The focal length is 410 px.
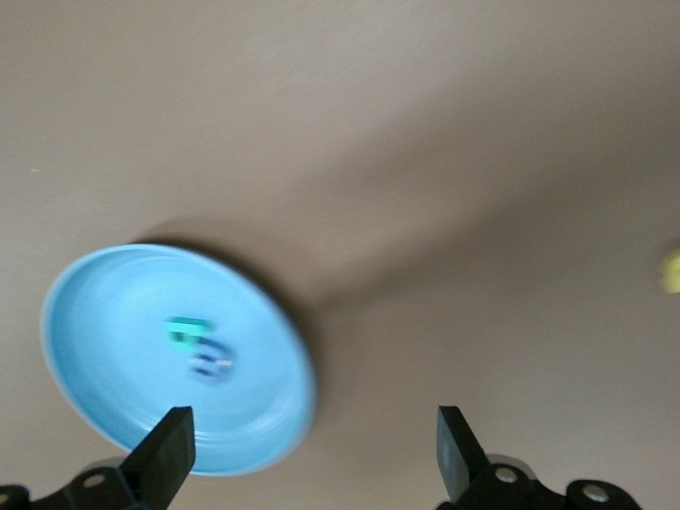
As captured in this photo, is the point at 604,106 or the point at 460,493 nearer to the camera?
the point at 460,493

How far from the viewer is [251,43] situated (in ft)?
0.74

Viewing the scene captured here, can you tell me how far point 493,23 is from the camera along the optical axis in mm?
205

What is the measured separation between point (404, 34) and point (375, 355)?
0.20 metres

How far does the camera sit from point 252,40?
22.4 cm

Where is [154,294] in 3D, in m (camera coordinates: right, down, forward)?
(-0.134, 0.025, 0.292)

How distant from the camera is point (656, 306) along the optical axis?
0.25m

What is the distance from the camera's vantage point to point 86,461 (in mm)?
384

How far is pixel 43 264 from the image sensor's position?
0.30 m

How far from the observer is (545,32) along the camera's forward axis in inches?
8.01

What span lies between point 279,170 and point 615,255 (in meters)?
0.20

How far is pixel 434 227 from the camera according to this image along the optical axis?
25.0 cm

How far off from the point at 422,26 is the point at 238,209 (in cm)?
14.9

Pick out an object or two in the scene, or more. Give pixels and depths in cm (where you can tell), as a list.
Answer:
- teal letter (188, 332): 29.4 cm
- yellow looped letter (672, 271)
- blue plate (117, 319): 30.5 cm

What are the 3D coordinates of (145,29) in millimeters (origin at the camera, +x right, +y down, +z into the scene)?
(-112, -130, 230)

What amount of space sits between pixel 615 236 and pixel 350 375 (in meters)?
0.19

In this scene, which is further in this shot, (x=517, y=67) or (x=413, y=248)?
(x=413, y=248)

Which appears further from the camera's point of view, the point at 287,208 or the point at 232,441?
the point at 232,441
